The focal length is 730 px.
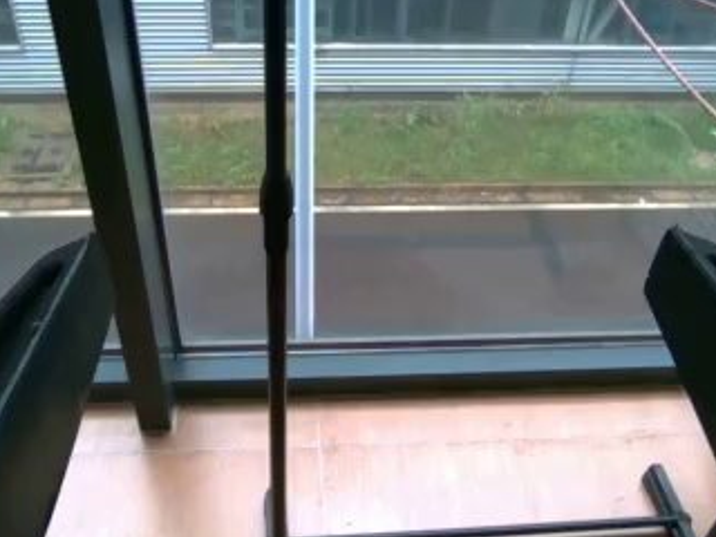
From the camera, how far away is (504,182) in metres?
1.507

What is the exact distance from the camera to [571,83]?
1.380 metres

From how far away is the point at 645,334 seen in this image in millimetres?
1719

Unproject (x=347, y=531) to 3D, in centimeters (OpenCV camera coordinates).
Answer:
(-2.0, 47.8, 131.5)

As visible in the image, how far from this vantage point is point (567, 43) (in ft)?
4.351

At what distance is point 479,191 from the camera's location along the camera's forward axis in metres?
1.514

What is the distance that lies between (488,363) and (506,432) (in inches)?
6.87

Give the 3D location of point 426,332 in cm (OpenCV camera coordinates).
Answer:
(15.7, 15.0, 172.3)

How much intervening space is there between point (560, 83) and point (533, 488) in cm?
77.1

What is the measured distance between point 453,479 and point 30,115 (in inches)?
41.21

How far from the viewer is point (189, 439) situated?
1.446 m

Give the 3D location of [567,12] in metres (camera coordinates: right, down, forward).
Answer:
(0.361, -0.444, 1.289)

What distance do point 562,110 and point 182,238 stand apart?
0.790m

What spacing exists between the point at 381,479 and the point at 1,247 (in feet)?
3.000

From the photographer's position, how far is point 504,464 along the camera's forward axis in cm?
144.9

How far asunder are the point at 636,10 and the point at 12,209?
1.231 metres

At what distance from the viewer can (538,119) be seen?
1422 mm

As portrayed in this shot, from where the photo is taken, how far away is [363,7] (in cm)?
125.1
